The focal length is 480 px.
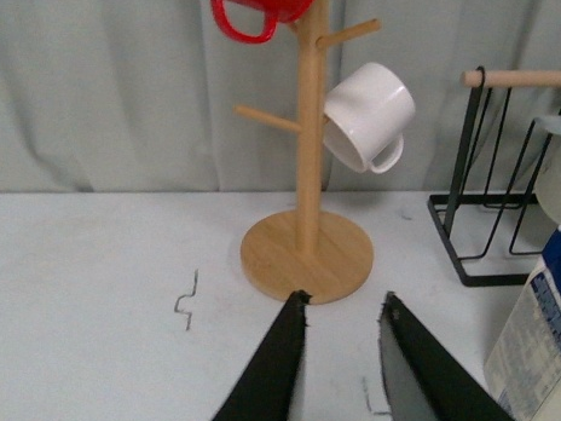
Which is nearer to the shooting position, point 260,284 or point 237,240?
point 260,284

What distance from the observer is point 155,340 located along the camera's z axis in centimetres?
38.4

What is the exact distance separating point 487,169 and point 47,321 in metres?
0.443

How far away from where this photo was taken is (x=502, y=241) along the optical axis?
1.565 feet

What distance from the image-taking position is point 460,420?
66 mm

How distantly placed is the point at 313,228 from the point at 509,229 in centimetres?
21.5

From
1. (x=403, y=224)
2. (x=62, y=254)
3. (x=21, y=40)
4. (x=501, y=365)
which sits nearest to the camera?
(x=501, y=365)

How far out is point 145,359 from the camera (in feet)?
1.211

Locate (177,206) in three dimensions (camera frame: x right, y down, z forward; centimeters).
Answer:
(-11.3, -0.5, 53.4)

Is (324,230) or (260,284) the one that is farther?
(324,230)

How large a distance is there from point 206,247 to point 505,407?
28.8cm

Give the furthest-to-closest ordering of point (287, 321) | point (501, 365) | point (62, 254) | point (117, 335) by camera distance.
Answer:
point (62, 254) > point (117, 335) > point (501, 365) > point (287, 321)

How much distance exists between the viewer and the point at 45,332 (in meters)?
0.392

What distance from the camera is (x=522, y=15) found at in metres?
0.423

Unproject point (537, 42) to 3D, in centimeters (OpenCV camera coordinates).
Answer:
(23.5, -15.3, 42.9)

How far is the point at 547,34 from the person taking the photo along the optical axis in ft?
1.389

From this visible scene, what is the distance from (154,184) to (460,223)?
1.091ft

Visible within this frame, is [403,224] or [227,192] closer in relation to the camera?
[403,224]

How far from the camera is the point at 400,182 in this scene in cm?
54.1

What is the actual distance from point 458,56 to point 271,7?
0.227 m

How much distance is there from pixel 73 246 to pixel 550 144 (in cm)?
44.9

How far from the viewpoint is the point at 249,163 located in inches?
20.09

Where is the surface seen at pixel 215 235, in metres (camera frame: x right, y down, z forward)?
(-0.065, 0.025, 0.492)
